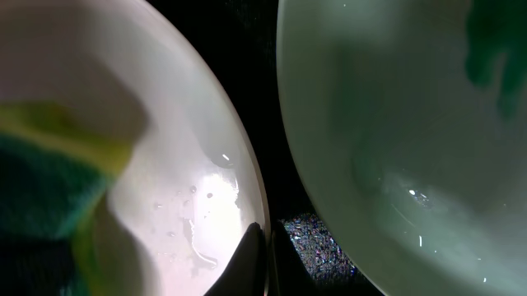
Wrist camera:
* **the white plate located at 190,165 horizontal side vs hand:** Left
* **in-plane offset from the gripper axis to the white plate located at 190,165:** 2.7 cm left, 2.2 cm up
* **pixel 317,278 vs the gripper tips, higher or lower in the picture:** Lower
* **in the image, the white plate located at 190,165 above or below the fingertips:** Above
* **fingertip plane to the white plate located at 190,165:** 1.8 cm
